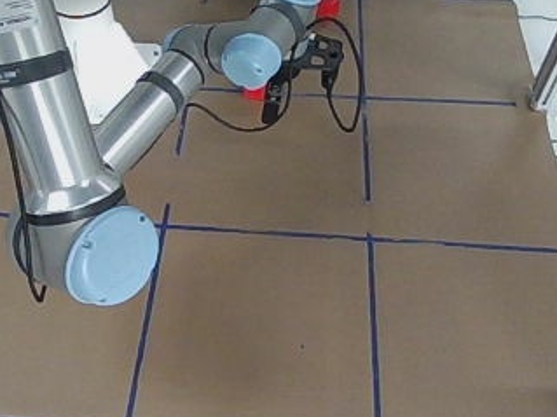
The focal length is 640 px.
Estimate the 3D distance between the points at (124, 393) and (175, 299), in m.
0.193
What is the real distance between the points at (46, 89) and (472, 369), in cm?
81.0
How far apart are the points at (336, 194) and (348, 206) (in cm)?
3.8
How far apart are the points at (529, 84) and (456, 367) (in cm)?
74.5
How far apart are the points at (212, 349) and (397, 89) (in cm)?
77.3
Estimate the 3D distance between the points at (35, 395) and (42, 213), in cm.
47.5
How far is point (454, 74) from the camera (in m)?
1.519
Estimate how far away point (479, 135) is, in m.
1.400
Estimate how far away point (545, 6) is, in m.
1.843
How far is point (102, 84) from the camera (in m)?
1.297
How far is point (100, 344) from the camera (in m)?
1.112
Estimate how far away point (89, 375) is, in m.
1.076
